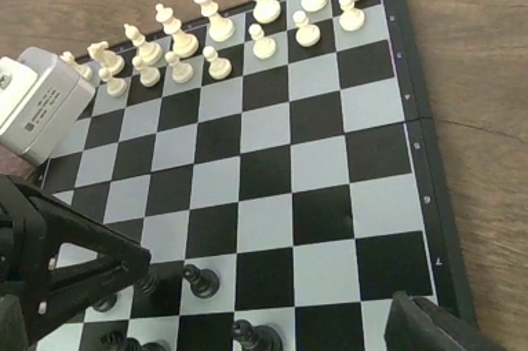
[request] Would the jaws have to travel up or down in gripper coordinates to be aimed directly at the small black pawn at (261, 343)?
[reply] down
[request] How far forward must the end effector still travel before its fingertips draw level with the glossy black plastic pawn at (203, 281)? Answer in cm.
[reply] 15.0cm
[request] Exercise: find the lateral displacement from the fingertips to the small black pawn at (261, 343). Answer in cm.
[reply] 2.7cm right
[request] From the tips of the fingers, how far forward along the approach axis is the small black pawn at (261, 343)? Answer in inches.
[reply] 4.5in
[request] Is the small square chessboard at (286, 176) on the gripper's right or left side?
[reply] right
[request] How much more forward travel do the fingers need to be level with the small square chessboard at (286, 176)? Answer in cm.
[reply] 19.4cm
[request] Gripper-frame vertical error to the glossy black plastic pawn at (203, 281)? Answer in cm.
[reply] 11.6cm down
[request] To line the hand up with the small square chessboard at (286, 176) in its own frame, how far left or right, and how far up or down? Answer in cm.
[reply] 4.7cm right, 7.8cm down
